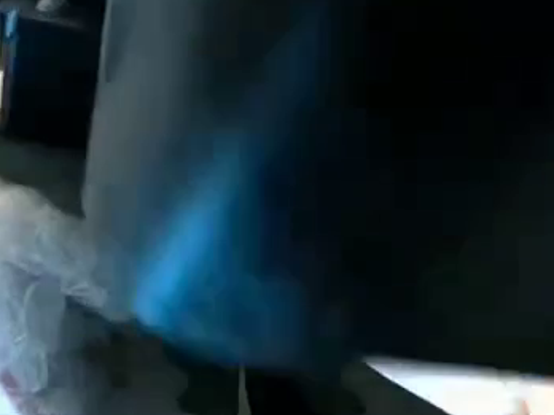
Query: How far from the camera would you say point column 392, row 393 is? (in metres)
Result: ~0.066 m
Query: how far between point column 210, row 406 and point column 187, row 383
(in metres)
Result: ~0.006 m
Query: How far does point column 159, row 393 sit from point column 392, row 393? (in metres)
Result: ~0.029 m
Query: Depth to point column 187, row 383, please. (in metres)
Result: ~0.064 m
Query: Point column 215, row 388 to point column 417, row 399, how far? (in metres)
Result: ~0.025 m
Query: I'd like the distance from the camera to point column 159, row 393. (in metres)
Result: ~0.060 m
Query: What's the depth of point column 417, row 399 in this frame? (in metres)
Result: ~0.066 m
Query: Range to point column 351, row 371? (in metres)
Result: ~0.072 m
